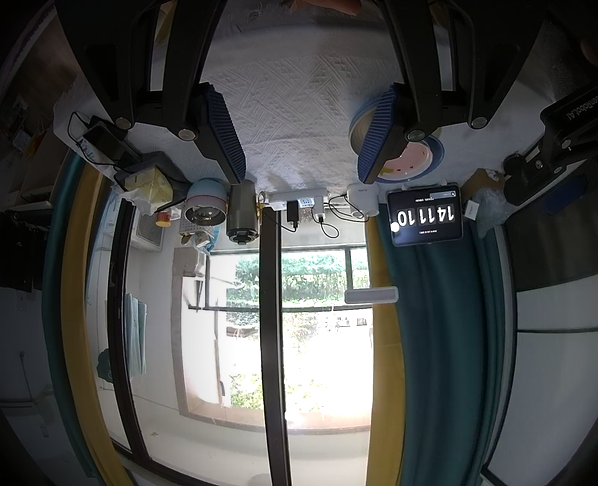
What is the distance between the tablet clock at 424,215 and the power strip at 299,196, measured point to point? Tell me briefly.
approx 15.8 in
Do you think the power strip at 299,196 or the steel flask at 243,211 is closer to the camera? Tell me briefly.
The steel flask is closer to the camera.
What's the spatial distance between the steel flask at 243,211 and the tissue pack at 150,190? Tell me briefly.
I get 10.1 in.
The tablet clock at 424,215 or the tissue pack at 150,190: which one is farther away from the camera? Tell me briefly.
It's the tablet clock.
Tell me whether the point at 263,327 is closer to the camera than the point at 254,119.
no
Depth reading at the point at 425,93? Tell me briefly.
The depth is 2.1 in.
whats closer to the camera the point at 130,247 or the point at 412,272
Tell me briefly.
The point at 412,272 is closest.
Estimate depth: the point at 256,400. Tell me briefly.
Close to 74.0 in.
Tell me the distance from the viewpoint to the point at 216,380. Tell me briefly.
77.4 in, roughly.
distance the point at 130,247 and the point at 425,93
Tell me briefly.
112.9 in or so.
